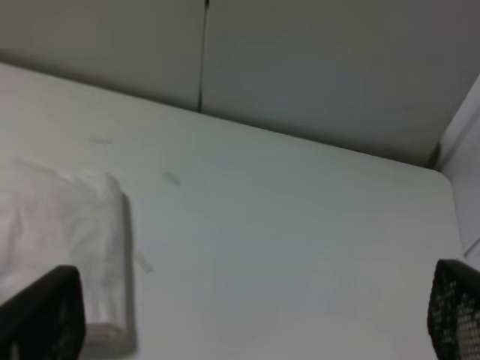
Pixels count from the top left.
Q: does the gripper need to shift right to line up with the shirt @ (61, 240)
A: No.
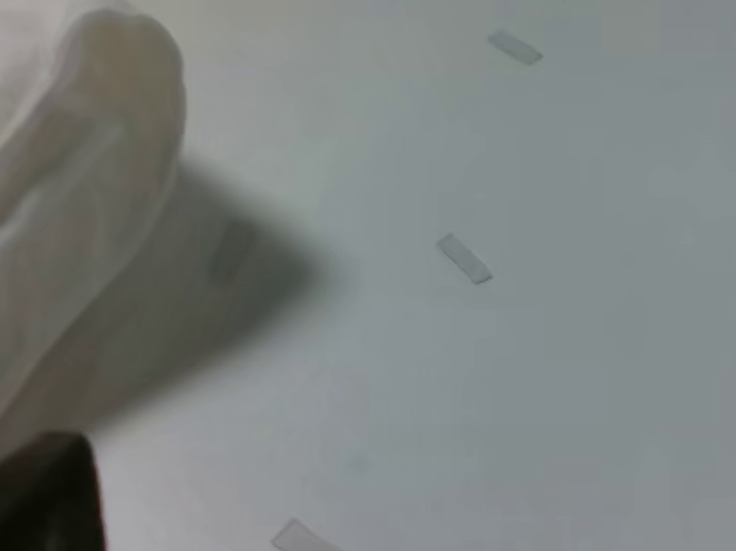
Q: does the gripper need to shift right to line up with the white short sleeve @ (15, 169)
A: No.
